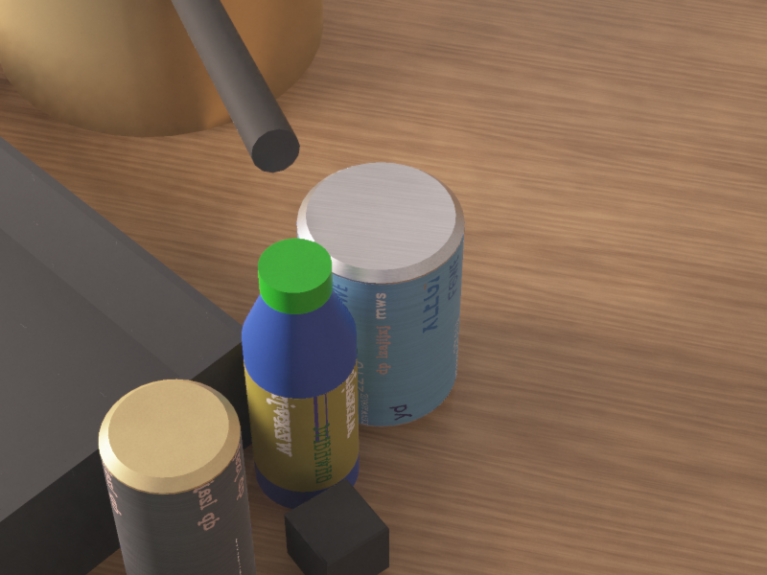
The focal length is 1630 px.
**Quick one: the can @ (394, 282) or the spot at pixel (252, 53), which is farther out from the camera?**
The spot at pixel (252, 53).

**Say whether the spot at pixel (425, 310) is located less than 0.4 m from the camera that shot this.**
No.

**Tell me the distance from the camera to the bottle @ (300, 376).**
Roughly 0.673 m.

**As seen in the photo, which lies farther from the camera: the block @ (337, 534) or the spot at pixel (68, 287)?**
The spot at pixel (68, 287).

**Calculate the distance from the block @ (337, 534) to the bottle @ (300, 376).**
Roughly 0.075 m.

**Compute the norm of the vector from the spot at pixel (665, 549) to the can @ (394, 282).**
Roughly 0.174 m.

